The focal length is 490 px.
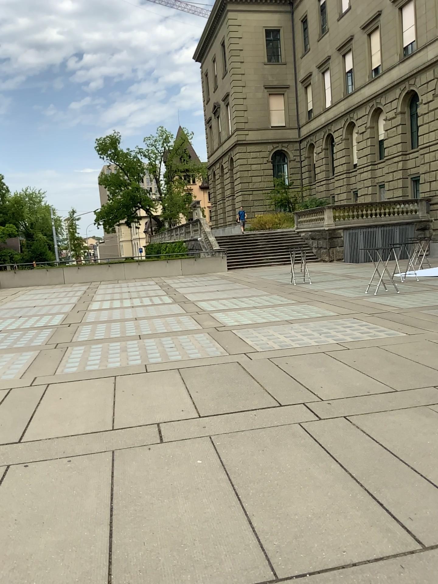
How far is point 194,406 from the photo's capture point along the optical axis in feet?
14.6

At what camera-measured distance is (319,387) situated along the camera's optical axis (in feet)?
15.6

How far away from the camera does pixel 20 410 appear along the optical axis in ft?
15.0

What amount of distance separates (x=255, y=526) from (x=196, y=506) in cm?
40

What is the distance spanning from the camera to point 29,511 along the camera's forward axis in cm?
286

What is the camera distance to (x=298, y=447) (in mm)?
3502

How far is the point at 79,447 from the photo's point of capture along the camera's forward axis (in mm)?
3729

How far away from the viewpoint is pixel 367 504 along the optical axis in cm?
271

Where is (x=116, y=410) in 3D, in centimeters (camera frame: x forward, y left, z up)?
(444, 95, -110)

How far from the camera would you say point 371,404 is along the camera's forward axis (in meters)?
4.28

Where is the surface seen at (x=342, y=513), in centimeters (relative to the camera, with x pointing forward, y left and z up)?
(264, -66, -121)

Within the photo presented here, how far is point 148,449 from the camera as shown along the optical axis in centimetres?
361

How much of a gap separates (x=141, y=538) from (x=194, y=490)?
0.51 meters

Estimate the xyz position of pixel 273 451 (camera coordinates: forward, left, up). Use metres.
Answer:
(3.45, -0.38, -1.15)
